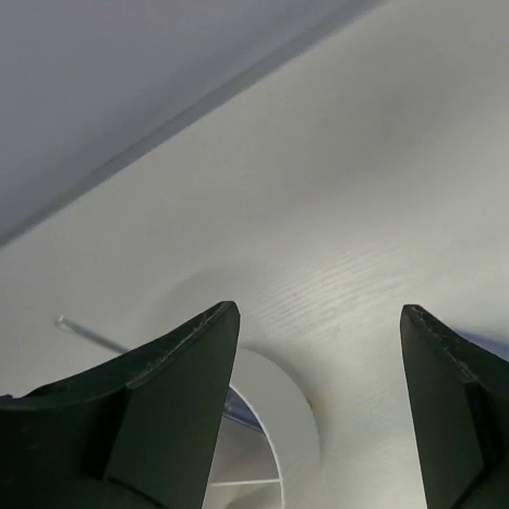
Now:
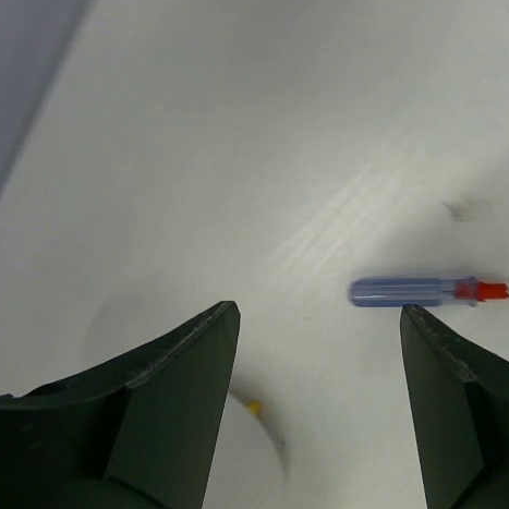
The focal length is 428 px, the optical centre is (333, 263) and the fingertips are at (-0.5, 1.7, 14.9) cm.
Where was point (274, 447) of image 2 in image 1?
[318, 442]
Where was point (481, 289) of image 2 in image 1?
out of view
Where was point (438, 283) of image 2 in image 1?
out of view
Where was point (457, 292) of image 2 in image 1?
out of view
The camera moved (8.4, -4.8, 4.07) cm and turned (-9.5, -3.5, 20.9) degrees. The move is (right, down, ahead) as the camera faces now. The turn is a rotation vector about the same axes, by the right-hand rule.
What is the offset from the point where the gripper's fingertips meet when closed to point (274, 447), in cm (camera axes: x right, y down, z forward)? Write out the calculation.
In image 1: (318, 442)
Lens distortion: small
Without the rotation = (318, 442) rotated by (9.5, 3.5, -20.9) degrees = (393, 355)
Shift in x = 393 − 274 = 119 px
Pixels from centre = 393 − 333 = 60 px
Depth = (focal length × move right − pixels from centre × move ahead) / shift = (428 × 8.4 − 60 × 4.07) / 119 = (3595.2 − 244.2) / 119 = 3351 / 119 = 28.2 cm
Right of the camera = (x − centre x) × depth / focal length = (274 − 333) × 28.2 / 428 = -3.9 cm
Down from the camera = (y − centre y) × depth / focal length = (447 − 263) × 28.2 / 428 = 12.1 cm
Offset = (right, down, depth) − fingertips = (-3.9, 12.1, 28.2) − (-0.5, 1.7, 14.9) = (-3.4, 10.4, 13.3) cm
Between the fingers? no
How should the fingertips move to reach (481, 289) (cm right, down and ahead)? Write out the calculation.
In image 1: out of view, so can't triangulate
Estimated depth ≈ 22.5 cm
Right of the camera = (x − centre x) × depth / focal length = (481 − 333) × 22.5 / 428 = 7.8 cm
Down from the camera = (y − centre y) × depth / focal length = (289 − 263) × 22.5 / 428 = 1.4 cm
Offset = (right, down, depth) − fingertips = (7.8, 1.4, 22.5) − (-0.5, 1.7, 14.9) = (8.3, -0.3, 7.6) cm
Between the fingers? no
